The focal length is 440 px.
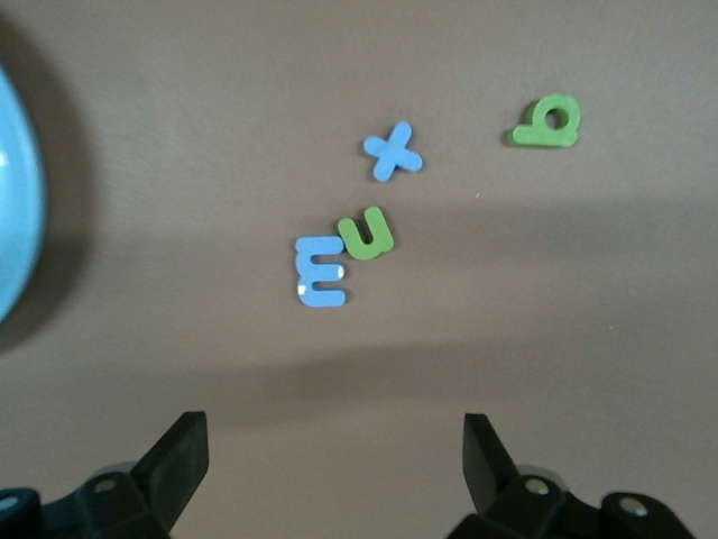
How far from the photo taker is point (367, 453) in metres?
0.247

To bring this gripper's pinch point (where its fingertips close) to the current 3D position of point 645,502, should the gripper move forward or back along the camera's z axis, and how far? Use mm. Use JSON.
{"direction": "back", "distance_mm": 69}

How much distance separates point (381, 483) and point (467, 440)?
0.128 metres

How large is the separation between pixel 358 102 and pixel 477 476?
17.0cm

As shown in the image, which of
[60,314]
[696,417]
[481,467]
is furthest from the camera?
[696,417]

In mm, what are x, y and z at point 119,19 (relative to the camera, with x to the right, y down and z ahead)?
(-113, -119, 201)

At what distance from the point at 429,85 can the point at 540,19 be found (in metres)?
0.061

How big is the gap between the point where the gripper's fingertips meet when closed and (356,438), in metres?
0.087

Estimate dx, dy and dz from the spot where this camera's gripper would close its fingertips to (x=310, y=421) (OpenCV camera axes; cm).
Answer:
(-1.9, 2.0, 7.8)

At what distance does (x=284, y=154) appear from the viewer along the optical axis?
0.215 m

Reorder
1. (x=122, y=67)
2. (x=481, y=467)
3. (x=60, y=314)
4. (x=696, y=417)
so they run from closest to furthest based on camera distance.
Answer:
(x=481, y=467) → (x=122, y=67) → (x=60, y=314) → (x=696, y=417)

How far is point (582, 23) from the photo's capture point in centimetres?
20.8

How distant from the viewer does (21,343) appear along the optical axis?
0.748 ft

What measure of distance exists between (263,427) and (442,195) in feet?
0.523

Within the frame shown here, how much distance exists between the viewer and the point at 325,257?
0.741 feet

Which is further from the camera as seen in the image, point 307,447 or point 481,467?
point 307,447

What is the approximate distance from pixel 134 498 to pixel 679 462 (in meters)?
0.292

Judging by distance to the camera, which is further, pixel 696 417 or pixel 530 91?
pixel 696 417

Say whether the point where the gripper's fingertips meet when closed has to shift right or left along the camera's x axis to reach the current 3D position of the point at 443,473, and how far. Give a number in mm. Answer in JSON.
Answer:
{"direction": "right", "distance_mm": 57}

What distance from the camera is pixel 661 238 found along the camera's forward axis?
0.753 feet

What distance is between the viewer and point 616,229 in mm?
228

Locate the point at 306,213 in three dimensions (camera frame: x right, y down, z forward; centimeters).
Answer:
(-2.8, -3.1, 22.1)

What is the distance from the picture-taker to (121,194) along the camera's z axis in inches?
8.48

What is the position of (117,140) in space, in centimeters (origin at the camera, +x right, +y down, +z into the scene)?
(-12.0, -6.5, 21.1)

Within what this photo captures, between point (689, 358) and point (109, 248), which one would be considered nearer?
point (109, 248)

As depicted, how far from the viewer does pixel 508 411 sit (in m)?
0.245

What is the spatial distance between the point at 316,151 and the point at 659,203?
18.0 centimetres
